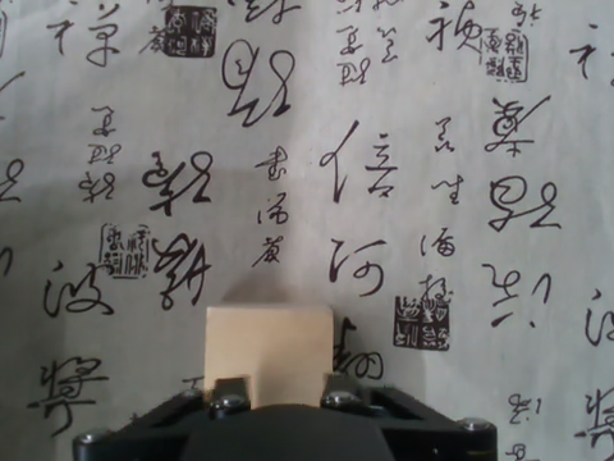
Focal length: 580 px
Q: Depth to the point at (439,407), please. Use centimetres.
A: approximately 33 centimetres
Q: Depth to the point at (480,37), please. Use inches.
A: approximately 14 inches
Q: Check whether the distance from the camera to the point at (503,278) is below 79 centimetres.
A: yes
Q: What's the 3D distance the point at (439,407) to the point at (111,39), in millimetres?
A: approximately 283 millimetres
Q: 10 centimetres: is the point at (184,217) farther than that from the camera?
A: yes
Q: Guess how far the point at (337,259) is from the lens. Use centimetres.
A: approximately 33 centimetres
